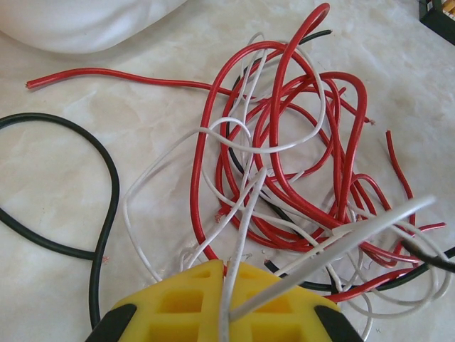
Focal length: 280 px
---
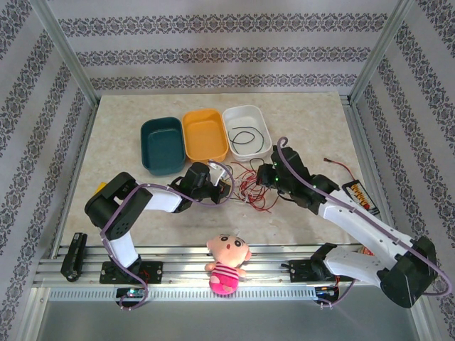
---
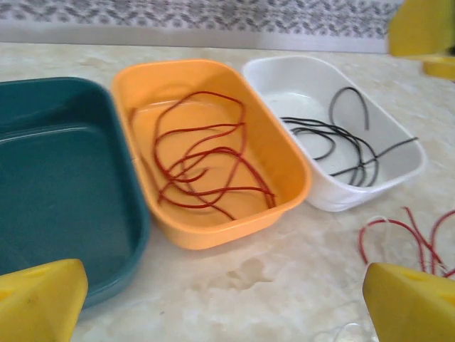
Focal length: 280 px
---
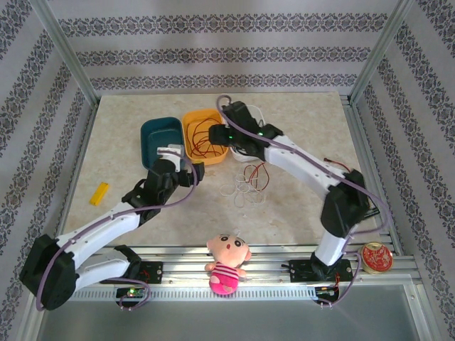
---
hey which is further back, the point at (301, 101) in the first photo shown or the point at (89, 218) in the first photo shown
the point at (301, 101) in the first photo shown
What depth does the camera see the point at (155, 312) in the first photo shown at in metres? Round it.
0.06 metres
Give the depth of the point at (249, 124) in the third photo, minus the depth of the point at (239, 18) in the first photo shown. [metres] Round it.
0.14 metres
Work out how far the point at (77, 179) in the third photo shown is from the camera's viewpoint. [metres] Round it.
0.30 metres
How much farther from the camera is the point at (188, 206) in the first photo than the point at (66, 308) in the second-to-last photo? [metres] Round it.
0.05 metres
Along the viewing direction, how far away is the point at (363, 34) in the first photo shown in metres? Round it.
0.28 metres
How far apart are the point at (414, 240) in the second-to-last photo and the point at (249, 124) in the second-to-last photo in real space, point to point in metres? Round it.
0.24 metres
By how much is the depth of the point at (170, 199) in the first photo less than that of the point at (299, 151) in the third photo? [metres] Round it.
0.16 metres
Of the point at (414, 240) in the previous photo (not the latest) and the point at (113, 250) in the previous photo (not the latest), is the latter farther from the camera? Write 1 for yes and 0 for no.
0
